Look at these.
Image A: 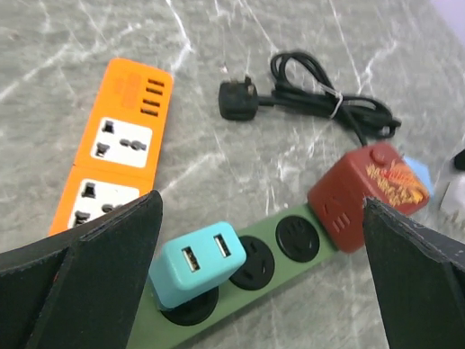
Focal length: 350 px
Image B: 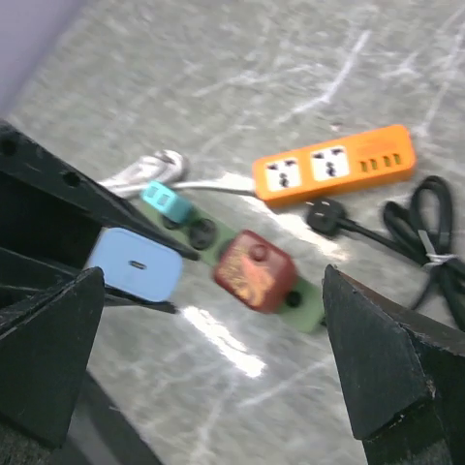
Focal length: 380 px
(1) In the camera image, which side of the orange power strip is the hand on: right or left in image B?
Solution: Left.
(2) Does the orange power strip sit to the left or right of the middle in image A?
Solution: Left.
